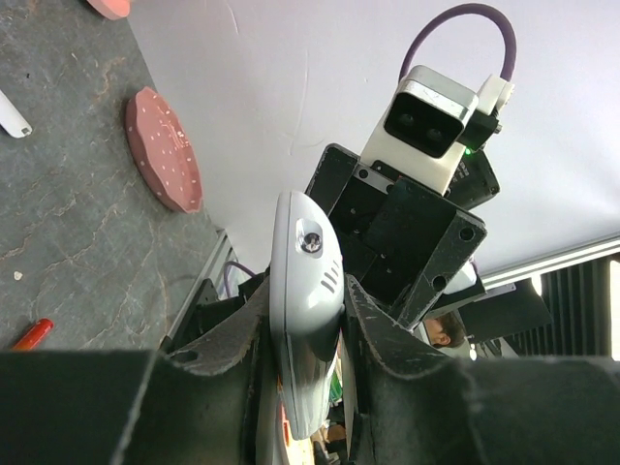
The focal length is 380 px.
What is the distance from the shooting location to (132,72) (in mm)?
578

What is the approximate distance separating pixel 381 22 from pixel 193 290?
56.4cm

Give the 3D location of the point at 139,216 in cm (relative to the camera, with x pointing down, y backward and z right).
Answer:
(-2.1, -46.9, -21.9)

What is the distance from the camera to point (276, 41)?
677 mm

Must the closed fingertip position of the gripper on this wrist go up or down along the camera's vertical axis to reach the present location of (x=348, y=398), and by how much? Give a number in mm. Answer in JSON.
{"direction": "down", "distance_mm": 27}

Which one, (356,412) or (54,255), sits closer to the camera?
(356,412)

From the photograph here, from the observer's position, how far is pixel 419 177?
0.243 meters

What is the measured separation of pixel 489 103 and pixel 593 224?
0.825 meters

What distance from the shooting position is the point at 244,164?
0.755 meters

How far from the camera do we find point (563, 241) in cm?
85.5

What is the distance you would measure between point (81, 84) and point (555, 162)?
0.843 metres

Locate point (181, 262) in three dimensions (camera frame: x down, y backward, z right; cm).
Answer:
(4.2, -55.1, -19.5)

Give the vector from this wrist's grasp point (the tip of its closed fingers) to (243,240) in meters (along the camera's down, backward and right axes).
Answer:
(-0.004, -0.669, -0.153)

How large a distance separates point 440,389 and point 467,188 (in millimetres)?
275

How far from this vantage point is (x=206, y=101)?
0.703 metres

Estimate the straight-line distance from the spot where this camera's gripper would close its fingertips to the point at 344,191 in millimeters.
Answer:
95

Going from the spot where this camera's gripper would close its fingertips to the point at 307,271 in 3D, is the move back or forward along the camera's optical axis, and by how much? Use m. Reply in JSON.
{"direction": "back", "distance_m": 0.045}

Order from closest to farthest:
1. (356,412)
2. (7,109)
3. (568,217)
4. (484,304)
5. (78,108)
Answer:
1. (356,412)
2. (7,109)
3. (78,108)
4. (568,217)
5. (484,304)

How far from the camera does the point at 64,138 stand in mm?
368

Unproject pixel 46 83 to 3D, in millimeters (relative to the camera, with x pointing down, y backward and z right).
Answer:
(-145, -365, -262)

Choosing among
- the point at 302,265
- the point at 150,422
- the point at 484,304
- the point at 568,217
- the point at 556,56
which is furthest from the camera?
the point at 484,304

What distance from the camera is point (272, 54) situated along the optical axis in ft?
2.247

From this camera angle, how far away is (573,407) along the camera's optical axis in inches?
1.22

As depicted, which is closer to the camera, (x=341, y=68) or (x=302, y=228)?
(x=302, y=228)

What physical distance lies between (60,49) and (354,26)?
1.549 feet

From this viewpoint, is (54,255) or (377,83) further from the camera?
(377,83)

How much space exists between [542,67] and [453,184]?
0.594m
